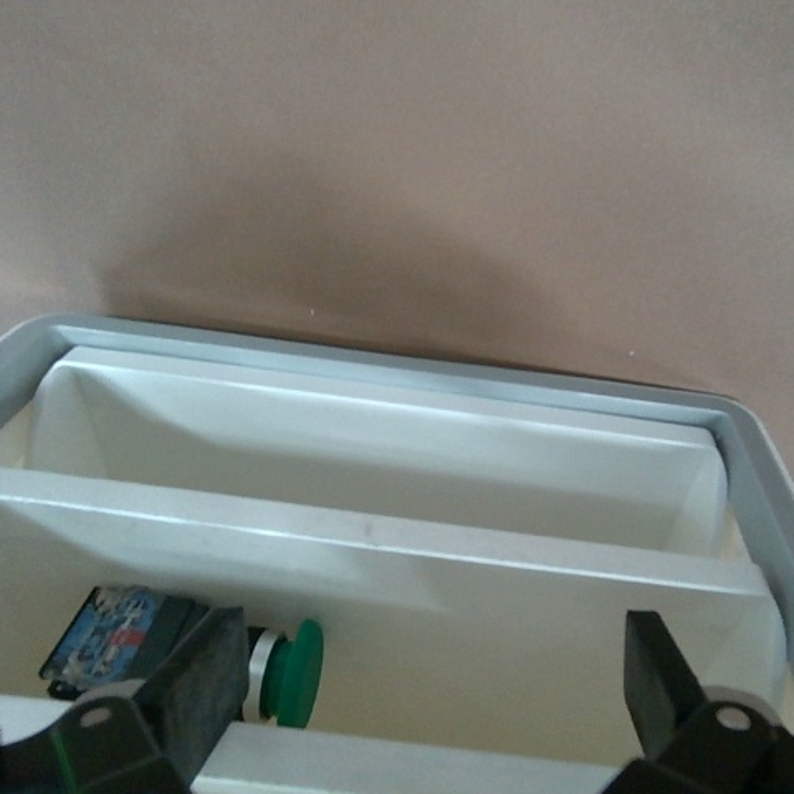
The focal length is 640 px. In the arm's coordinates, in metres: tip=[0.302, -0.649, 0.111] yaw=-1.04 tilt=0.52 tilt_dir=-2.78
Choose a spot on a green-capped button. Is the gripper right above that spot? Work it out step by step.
Green-capped button: pixel (283, 669)
Where the gripper would land: (436, 646)
Offset right in the image ≈ -0.051 m
Offset up in the image ≈ -0.036 m
Image right, in the arm's axes = (cos(yaw), sin(yaw)) = (cos(-1.04), sin(-1.04)) = (0.506, -0.862)
Image up, in the arm's axes = (-sin(yaw), cos(yaw)) = (0.862, 0.506)
Move = offset right · image right + offset up · image up = -0.051 · (0.506, -0.862) + (-0.036) · (0.862, 0.506) = (-0.057, 0.026) m
Goal = tip + move = (0.302, -0.649) + (-0.057, 0.026) = (0.245, -0.623) m
Length of the move = √((-0.057)² + 0.026²) = 0.063 m
Lined up (within 0.02 m)? 0.063 ≥ 0.02, so no
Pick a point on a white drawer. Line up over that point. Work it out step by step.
White drawer: pixel (356, 546)
Where the gripper would land: (436, 646)
Offset right in the image ≈ -0.027 m
Offset up in the image ≈ 0.005 m
Image right, in the arm's axes = (cos(yaw), sin(yaw)) = (cos(-1.04), sin(-1.04)) = (0.506, -0.862)
Image up, in the arm's axes = (-sin(yaw), cos(yaw)) = (0.862, 0.506)
Move = offset right · image right + offset up · image up = -0.027 · (0.506, -0.862) + 0.005 · (0.862, 0.506) = (-0.009, 0.026) m
Goal = tip + move = (0.302, -0.649) + (-0.009, 0.026) = (0.293, -0.623) m
Length of the move = √((-0.009)² + 0.026²) = 0.028 m
Lined up already (within 0.02 m)? 0.028 ≥ 0.02, so no
